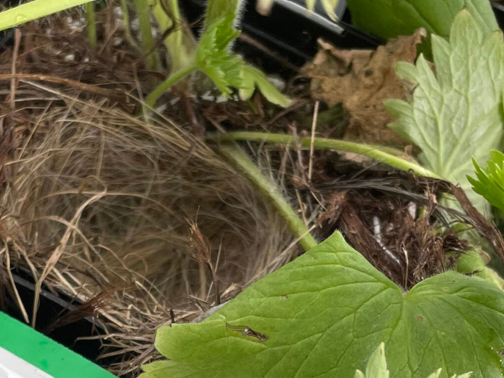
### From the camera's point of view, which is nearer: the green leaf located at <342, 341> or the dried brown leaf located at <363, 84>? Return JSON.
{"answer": "green leaf"}

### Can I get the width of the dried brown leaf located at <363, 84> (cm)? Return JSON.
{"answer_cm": 2.7}

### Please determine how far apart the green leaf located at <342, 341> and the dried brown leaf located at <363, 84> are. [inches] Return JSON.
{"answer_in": 3.9}

